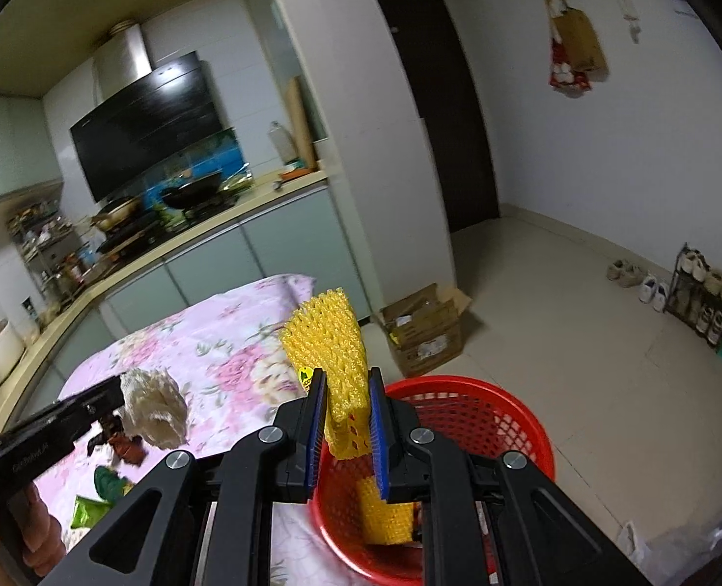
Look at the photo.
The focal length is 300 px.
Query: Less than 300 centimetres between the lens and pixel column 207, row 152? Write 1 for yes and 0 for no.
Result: 1
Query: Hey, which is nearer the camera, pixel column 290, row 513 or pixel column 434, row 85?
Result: pixel column 290, row 513
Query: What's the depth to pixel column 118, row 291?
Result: roughly 99.7 centimetres
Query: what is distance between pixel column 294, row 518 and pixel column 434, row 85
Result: roughly 220.4 centimetres
